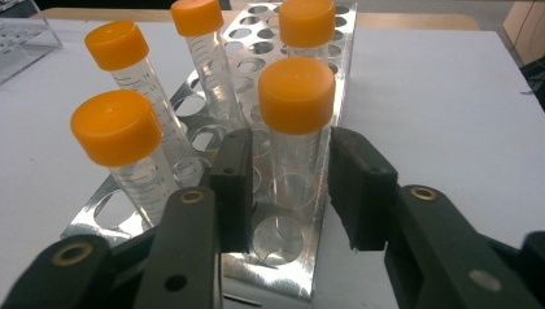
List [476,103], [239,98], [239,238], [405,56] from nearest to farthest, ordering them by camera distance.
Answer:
[239,238], [239,98], [476,103], [405,56]

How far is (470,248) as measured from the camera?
5.3 cm

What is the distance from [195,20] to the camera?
115 millimetres

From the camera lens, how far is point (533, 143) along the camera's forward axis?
222 mm

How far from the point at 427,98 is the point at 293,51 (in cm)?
21.2

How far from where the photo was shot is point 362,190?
0.244 feet

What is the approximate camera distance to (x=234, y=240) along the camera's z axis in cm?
8.1

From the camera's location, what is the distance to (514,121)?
9.41 inches

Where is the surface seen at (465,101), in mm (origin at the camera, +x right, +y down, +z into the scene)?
(178, -49, 260)

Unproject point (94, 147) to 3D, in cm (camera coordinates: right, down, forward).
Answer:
(-4.5, -0.2, 7.1)

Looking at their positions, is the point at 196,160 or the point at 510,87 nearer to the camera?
the point at 196,160

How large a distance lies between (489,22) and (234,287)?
2274mm

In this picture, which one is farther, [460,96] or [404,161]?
[460,96]

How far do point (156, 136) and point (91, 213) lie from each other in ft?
0.22

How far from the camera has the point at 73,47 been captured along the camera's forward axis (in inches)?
15.69

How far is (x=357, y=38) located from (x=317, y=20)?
286mm

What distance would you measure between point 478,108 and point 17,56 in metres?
0.54

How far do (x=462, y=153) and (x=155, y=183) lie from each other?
0.744ft

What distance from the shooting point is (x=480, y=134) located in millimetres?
232

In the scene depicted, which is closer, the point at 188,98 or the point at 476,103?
the point at 188,98

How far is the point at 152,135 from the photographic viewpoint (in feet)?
0.25

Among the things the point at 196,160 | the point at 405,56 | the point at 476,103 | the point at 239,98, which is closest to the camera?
the point at 196,160

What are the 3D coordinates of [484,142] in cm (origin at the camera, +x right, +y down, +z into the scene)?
(17.0, -1.0, 22.6)
